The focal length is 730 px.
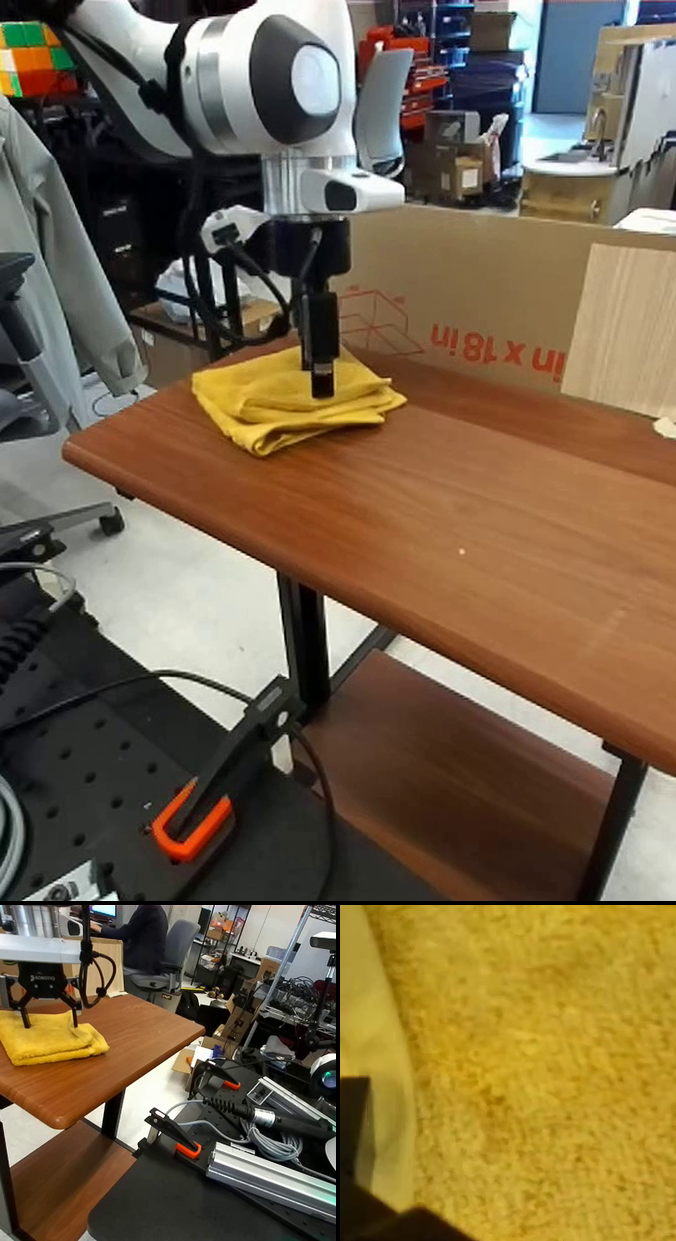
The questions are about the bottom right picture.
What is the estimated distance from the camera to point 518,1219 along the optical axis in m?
0.182

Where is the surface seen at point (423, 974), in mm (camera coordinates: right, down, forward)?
(-19, -22, 164)

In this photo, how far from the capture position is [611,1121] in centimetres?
17.2

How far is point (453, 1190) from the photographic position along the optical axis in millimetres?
181

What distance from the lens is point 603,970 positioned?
0.161m

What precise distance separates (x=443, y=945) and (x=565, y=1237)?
77mm

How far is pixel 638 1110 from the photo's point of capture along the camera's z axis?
17.1 centimetres

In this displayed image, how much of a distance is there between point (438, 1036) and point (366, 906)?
1.33 inches

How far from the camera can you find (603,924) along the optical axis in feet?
0.516

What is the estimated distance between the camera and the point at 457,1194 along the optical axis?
181 mm

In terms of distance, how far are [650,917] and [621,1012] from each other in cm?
2.2

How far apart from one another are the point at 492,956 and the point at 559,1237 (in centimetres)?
7.1

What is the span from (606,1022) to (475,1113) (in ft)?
0.123

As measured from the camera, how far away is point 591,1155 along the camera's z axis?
175 mm

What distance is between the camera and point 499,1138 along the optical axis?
0.577 feet

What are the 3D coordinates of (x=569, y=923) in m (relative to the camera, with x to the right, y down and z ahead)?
(0.013, -0.032, 0.158)

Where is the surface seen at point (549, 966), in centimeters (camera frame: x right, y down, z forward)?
(0.9, -2.4, 16.2)

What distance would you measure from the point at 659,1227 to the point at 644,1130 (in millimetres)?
26
